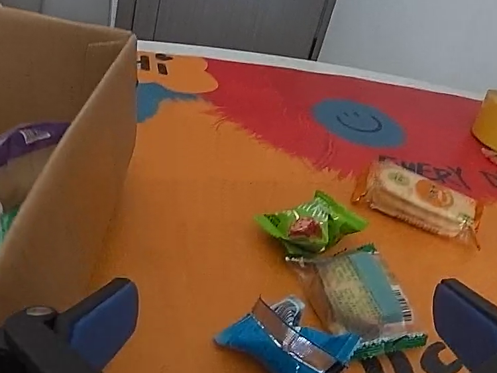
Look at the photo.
### If this photo were printed on clear film and viewed from the front, would the orange cracker pack be on the right or left of the green packet at <312, 224>?
right

### Scanning this photo from top to bottom, which of the orange cracker pack or the blue packet at <292, 350> do you reach last?
the blue packet

### For the part of the cardboard box at <80, 147> to be deleted by the crop, which half of the frame should be trimmed off, right or left?
left

### If the lens is focused on the orange cracker pack, should I tell the photographer to turn the focus farther or nearer to sharpen the blue packet at <292, 350>?
nearer

### If the arm is centered on the blue packet at <292, 350> and needs to be centered on the orange cracker pack, does it move right or left in the camera view?
right

